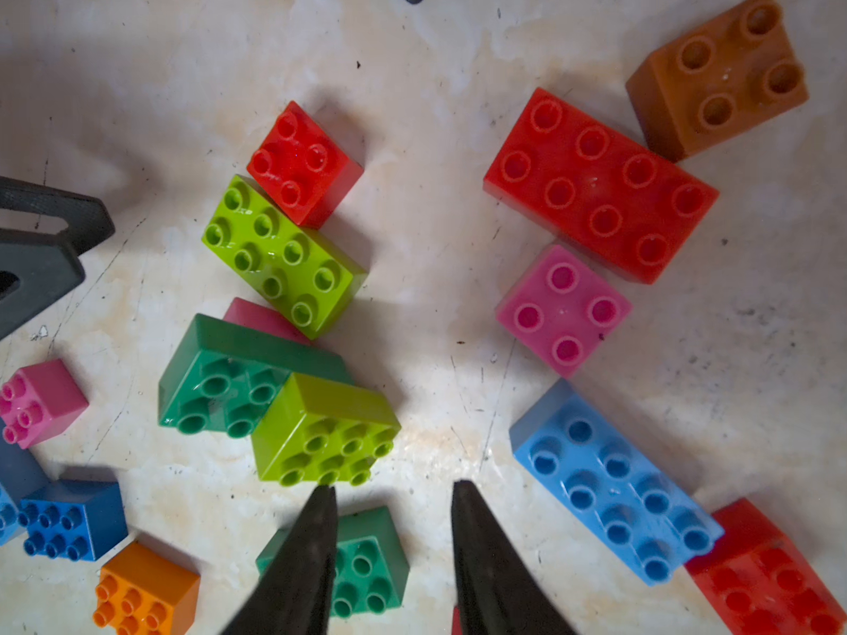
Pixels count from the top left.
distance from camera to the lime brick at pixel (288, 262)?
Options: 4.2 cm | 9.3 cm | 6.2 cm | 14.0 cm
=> 14.0 cm
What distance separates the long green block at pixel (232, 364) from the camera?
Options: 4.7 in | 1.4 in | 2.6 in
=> 4.7 in
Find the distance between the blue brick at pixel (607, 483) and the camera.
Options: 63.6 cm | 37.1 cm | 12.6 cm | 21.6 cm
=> 12.6 cm
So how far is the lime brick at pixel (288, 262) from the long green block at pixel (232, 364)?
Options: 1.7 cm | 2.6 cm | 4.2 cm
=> 4.2 cm
